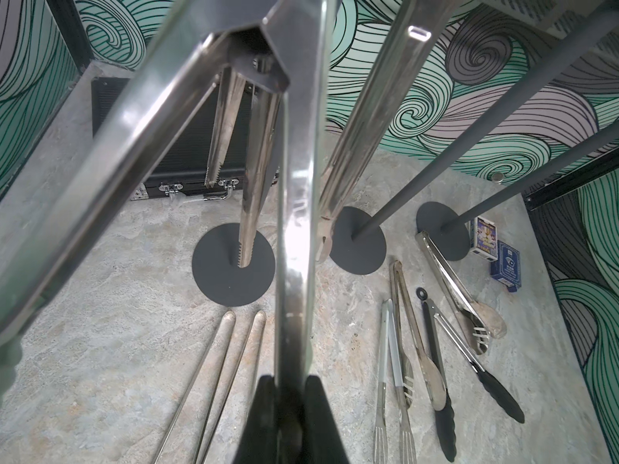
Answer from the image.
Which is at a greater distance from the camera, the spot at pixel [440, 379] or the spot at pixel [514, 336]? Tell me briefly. The spot at pixel [514, 336], by depth.
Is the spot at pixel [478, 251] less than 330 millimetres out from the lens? nope
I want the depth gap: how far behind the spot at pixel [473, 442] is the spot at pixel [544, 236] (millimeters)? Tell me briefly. I'd say 335 millimetres.
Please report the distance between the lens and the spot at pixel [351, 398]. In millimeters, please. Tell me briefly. Its depth is about 416 millimetres.
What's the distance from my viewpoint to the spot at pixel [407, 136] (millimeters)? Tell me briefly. Approximately 698 millimetres.
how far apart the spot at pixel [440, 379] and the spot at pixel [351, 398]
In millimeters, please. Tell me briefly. It comes to 175 millimetres.
